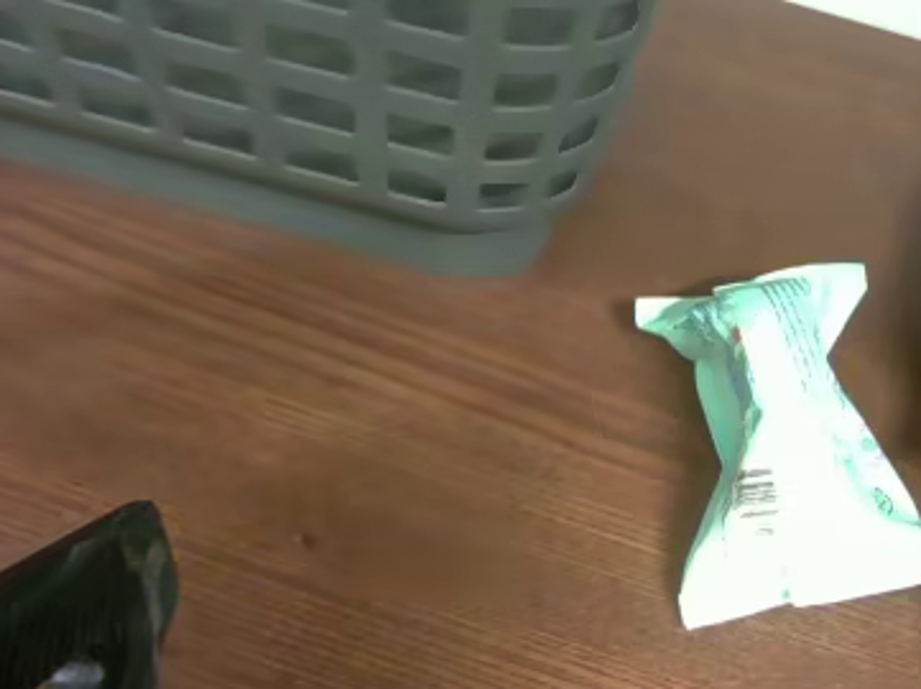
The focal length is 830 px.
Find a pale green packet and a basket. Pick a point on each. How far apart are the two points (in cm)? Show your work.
Pale green packet: at (815, 537), depth ≈ 23.4 cm
Basket: at (266, 1), depth ≈ 24.2 cm
Gap in the image plane ≈ 22.1 cm
Depth gap = 24.2 - 23.4 = 0.8 cm
Straight-line distance = sqrt(gap in the image plane^2 + depth gap^2) = sqrt(22.1^2 + 0.8^2) = 22.1 cm
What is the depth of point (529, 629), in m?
0.23
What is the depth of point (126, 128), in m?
0.30
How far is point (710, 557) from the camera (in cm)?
23.9
